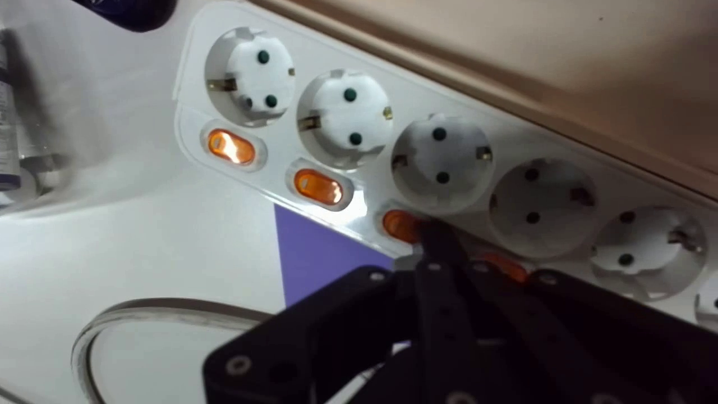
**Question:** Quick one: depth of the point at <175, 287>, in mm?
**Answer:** The point at <175, 287> sits 252 millimeters from the camera.

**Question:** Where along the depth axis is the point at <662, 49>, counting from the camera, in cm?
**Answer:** Along the camera's viewing axis, the point at <662, 49> is 16.7 centimeters out.

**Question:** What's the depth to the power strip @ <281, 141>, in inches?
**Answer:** Along the camera's viewing axis, the power strip @ <281, 141> is 6.9 inches out.

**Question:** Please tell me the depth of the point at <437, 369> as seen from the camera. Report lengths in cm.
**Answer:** The range from the camera to the point at <437, 369> is 7.6 centimeters.

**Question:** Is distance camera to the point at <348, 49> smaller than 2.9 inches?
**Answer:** No

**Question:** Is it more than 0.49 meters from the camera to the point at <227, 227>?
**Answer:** No

